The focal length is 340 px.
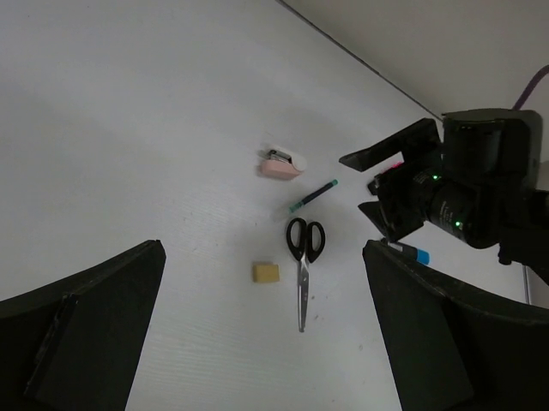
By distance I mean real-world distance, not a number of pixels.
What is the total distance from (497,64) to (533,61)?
0.058 meters

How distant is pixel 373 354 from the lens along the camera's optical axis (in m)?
0.497

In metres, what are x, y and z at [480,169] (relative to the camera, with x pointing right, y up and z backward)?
(0.168, 0.034, -0.274)

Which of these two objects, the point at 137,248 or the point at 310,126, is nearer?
the point at 137,248

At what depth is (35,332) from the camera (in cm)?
7.2

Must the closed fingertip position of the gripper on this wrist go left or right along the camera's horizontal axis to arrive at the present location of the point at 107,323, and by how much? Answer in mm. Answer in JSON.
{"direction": "left", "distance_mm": 46}

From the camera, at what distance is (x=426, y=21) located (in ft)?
1.965

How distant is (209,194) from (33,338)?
0.368m

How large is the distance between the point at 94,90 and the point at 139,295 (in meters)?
0.364

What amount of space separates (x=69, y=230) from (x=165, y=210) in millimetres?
101

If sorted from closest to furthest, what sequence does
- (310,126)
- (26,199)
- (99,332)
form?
(99,332), (26,199), (310,126)

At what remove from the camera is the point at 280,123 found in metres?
0.527

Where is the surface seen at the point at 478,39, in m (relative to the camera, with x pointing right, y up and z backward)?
(0.368, 0.312, -0.606)

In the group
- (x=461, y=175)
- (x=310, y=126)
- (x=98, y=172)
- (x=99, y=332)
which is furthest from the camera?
(x=310, y=126)

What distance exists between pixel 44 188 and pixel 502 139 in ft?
1.400

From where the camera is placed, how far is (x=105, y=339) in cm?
10.0

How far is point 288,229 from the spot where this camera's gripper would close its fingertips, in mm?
326

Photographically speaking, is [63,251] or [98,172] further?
[98,172]

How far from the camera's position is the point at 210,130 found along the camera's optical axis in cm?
46.1

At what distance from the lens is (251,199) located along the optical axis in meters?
0.464

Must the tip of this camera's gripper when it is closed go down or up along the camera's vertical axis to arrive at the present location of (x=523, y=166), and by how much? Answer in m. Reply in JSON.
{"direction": "up", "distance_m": 0.051}

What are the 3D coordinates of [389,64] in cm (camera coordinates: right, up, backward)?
(23.4, 30.5, -69.6)

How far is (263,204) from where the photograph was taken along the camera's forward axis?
1.546 ft

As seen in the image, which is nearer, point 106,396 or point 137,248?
point 106,396

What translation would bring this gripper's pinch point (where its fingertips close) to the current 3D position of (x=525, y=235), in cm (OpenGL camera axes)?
(19.8, -0.3, -10.8)

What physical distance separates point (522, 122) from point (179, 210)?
13.77 inches

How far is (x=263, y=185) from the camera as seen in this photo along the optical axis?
0.479 meters
